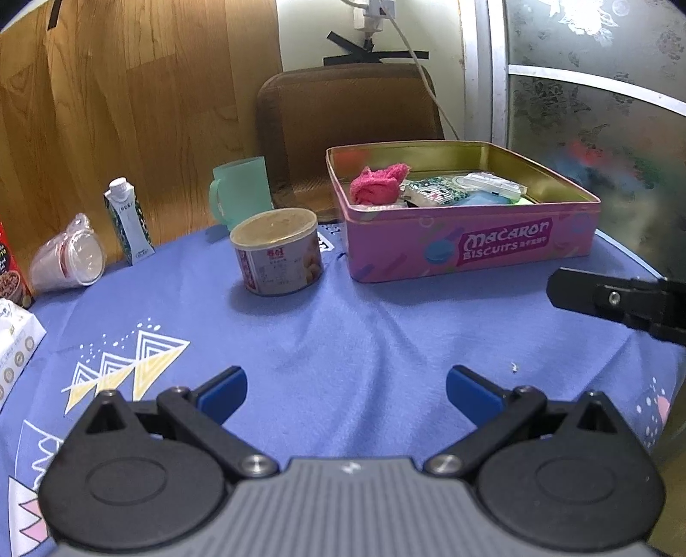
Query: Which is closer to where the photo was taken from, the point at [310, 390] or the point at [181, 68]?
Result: The point at [310, 390] is in front.
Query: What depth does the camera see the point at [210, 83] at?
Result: It's about 402 mm away.
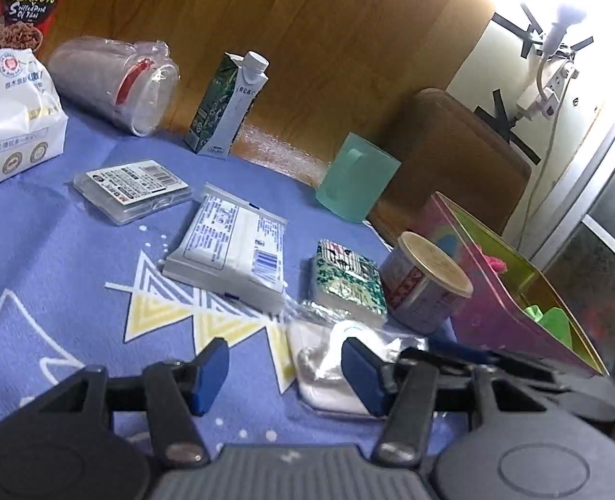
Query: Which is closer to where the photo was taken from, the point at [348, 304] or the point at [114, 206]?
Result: The point at [114, 206] is in front.
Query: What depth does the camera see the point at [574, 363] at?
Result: It's about 311 mm away.
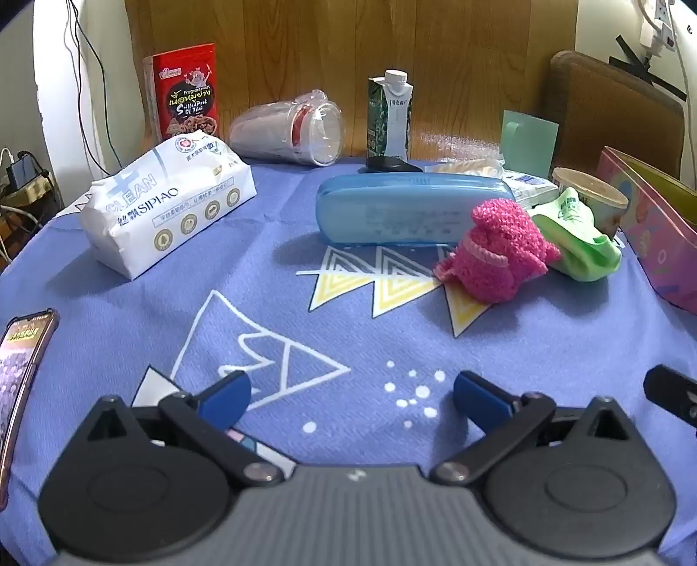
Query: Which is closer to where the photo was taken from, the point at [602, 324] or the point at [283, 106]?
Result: The point at [602, 324] is in front.
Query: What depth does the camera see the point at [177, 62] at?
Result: It's about 260 mm away.
